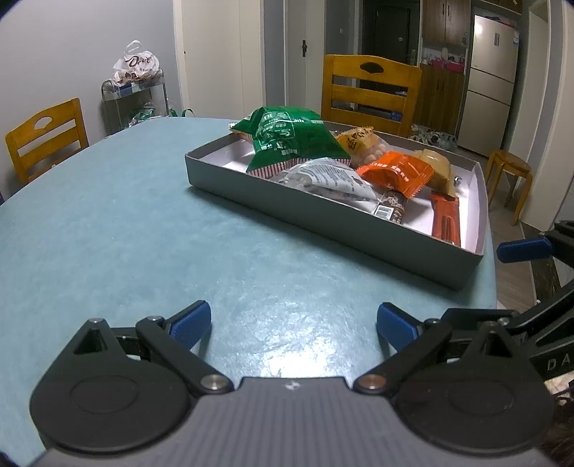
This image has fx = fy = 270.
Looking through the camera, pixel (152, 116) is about 48 inches away.
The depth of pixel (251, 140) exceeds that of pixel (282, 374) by 7 inches.
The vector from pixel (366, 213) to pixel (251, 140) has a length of 7 inches.
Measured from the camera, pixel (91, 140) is 43 inches away.
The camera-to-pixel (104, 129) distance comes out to 44 inches.
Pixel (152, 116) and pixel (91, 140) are 15 inches apart.
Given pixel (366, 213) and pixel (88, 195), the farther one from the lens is pixel (88, 195).
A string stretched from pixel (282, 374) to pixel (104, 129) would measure 63 inches.
